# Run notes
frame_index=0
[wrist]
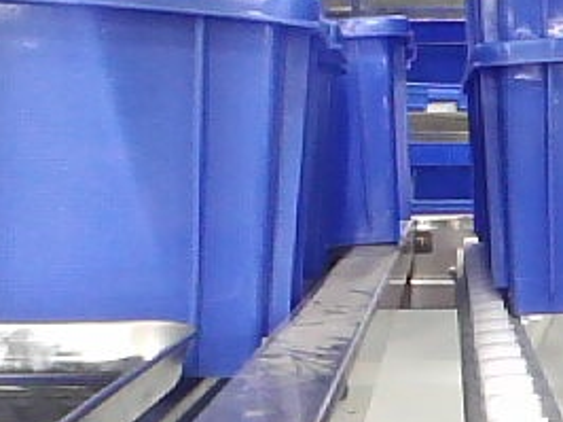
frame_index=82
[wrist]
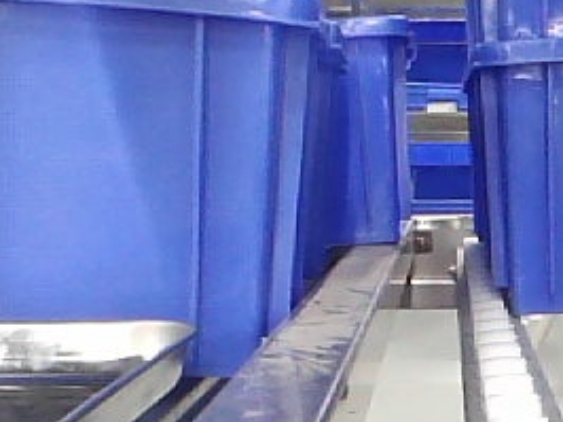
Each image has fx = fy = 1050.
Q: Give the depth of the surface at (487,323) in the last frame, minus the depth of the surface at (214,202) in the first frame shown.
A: 0.109 meters
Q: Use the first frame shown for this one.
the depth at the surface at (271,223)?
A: 0.481 meters
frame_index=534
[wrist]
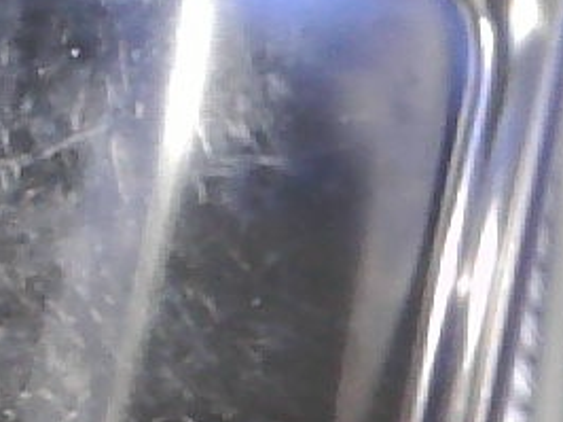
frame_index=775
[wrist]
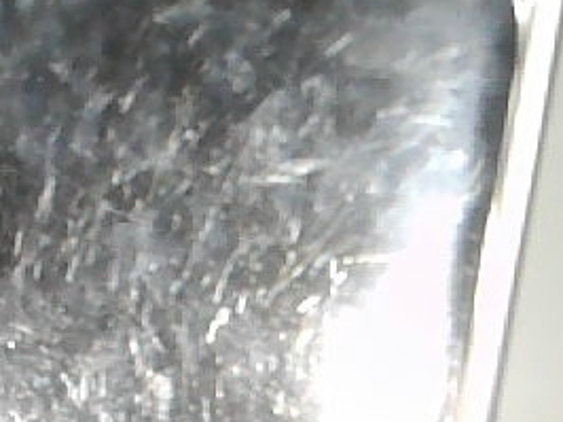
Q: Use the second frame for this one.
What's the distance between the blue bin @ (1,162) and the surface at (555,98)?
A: 0.319 meters
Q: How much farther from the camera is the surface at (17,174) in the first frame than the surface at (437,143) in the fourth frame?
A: 0.312 meters
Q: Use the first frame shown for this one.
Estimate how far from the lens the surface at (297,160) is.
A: 0.488 meters
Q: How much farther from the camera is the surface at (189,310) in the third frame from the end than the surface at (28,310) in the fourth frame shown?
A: 0.303 meters
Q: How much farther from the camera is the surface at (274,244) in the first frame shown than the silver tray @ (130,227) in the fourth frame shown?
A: 0.310 meters
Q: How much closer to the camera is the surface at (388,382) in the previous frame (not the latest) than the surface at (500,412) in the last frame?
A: 0.994 meters
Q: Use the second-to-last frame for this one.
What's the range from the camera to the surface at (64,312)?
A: 0.204 meters
